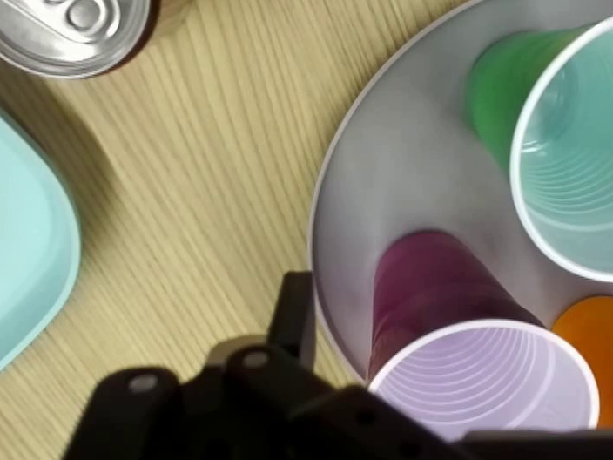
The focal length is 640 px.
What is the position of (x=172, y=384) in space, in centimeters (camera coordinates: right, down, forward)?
(-2.3, 2.6, 11.2)

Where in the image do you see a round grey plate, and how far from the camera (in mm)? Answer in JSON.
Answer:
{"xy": [394, 151], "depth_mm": 321}

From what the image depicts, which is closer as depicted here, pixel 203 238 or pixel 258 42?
pixel 258 42

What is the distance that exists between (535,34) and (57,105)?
0.217 m

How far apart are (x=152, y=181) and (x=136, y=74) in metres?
0.052

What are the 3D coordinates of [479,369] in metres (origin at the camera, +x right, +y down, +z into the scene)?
(0.081, 0.066, 0.293)

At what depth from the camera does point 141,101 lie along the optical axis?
0.308 meters

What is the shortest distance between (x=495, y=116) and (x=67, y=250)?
212mm

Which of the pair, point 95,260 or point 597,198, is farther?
point 95,260

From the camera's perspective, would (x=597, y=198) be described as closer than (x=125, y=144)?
Yes

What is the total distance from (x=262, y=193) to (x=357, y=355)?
0.356 ft

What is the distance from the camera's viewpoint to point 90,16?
190mm

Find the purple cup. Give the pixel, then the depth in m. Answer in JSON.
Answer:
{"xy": [431, 290], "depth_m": 0.260}

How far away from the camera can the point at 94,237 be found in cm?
33.3

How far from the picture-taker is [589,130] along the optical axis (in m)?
0.285

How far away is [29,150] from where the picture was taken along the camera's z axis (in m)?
0.285

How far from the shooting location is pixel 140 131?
31.4 centimetres

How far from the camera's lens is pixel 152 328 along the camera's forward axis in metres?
0.355

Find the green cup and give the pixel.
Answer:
(534, 90)

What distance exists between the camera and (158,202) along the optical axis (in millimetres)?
328
